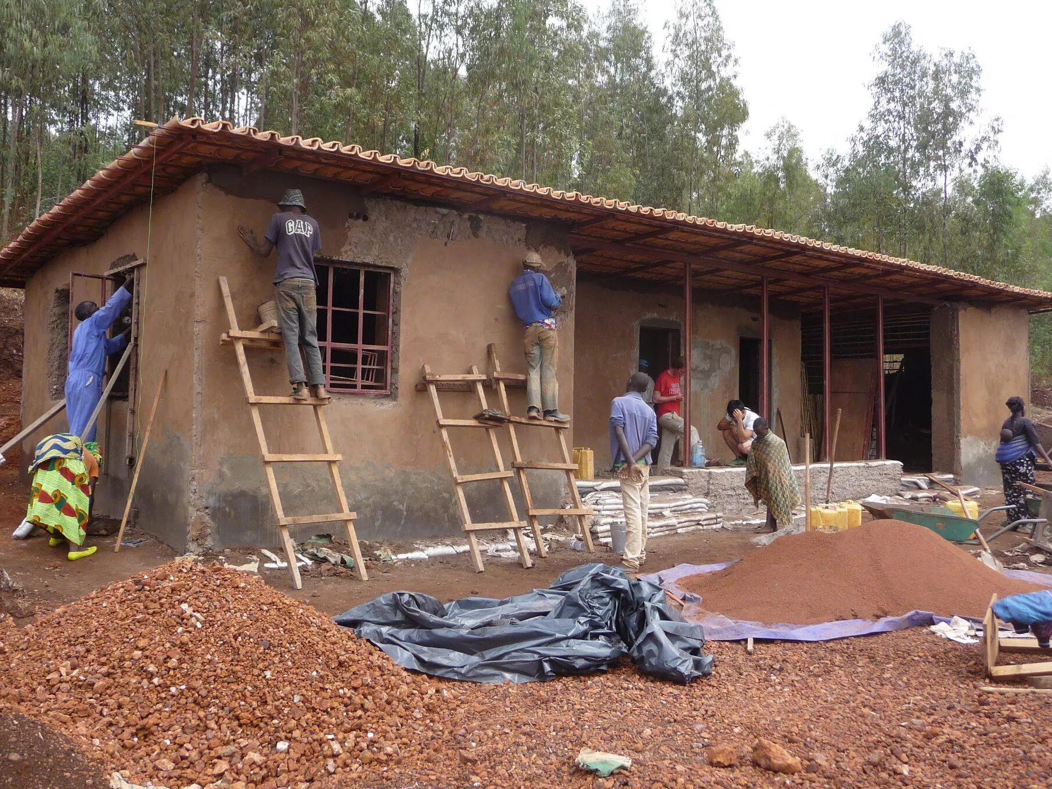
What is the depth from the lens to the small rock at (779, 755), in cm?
316.4
